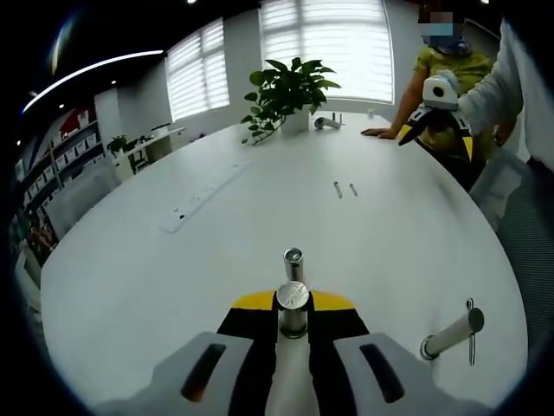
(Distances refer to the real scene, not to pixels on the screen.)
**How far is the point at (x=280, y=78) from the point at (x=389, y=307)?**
That's roughly 810 mm.

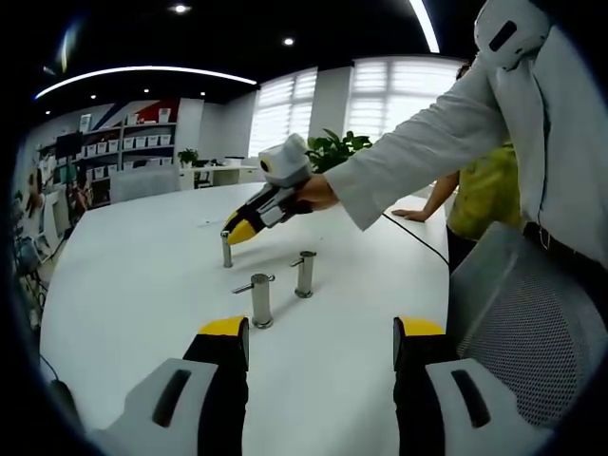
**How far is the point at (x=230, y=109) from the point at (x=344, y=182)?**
That's roughly 5476 mm.

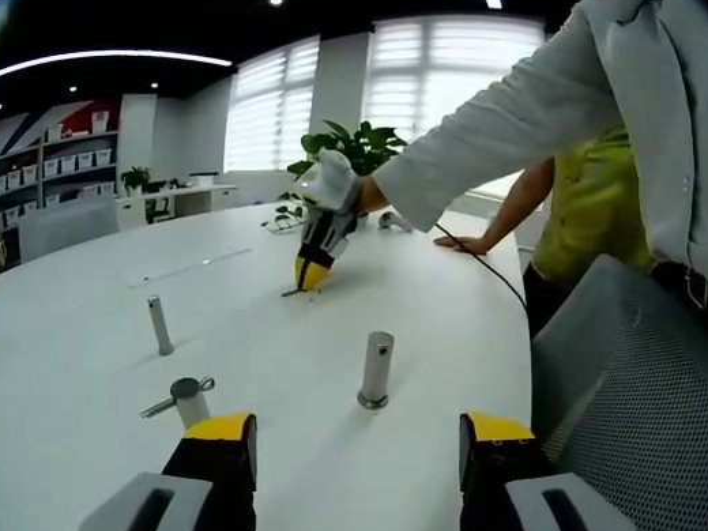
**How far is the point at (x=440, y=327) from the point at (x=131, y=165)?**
That's roughly 5378 mm.

